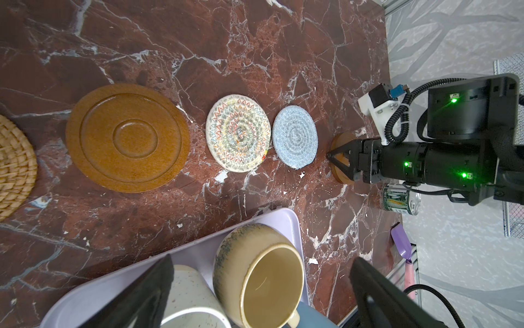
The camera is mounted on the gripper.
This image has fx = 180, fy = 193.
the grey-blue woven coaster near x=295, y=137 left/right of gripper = right
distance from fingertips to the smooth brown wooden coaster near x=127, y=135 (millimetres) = 192
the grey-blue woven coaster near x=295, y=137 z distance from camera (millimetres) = 329
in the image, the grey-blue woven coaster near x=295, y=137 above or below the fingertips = above
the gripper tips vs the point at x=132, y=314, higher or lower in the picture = higher
